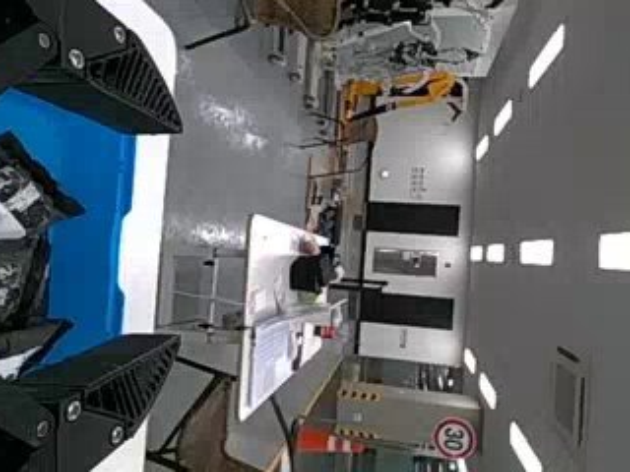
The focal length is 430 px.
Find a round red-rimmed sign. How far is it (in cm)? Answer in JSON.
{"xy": [455, 435], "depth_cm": 478.2}
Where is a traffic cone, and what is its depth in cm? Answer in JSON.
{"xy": [315, 441], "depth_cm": 468.4}
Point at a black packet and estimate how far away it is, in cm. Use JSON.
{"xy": [20, 201], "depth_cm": 33.7}
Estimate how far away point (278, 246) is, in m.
1.475
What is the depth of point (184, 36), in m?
2.244
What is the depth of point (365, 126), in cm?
449.4
